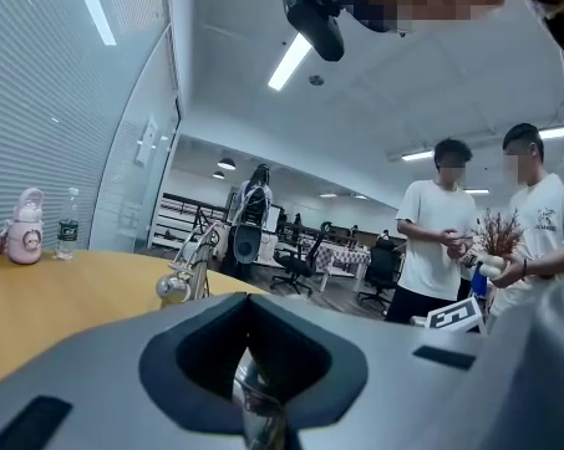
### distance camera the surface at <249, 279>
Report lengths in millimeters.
2814 millimeters

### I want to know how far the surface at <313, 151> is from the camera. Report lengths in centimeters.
400 centimeters

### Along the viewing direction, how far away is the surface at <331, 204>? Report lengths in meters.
5.18 meters

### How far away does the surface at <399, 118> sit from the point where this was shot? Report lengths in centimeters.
343 centimeters

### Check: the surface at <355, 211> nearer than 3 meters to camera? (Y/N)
N

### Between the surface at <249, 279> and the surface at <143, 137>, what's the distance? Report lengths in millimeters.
2354 millimeters

